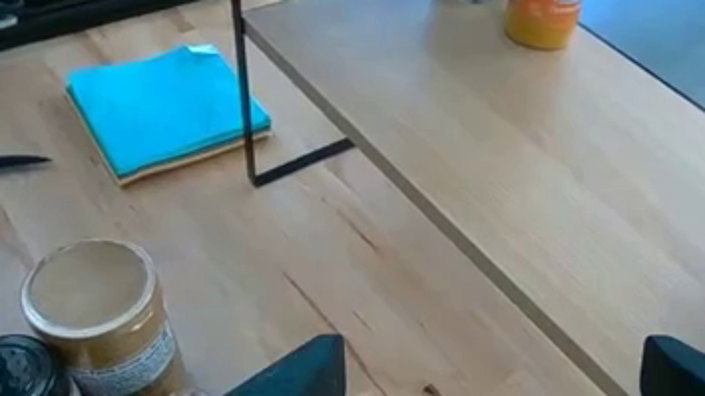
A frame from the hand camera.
Question: In the approach direction, what's the distance between the fingertips and the tan-lidded jar at 94,309? Reply in plain English.
Answer: The along-axis distance from the fingertips to the tan-lidded jar at 94,309 works out to 17.2 cm.

Question: What do the fingertips have to move, sideways, up/down and forward/back, to reach the black lid at 6,385? Reply in plain English.
Answer: To bring the fingertips to the black lid at 6,385, the gripper must move 19.3 cm to the left, 9.3 cm down and 13.9 cm forward.

Question: With respect to the gripper, is the tan-lidded jar at 94,309 located on the left or on the right? Reply in plain English.
Answer: Relative to my fingers, the tan-lidded jar at 94,309 is on my left.

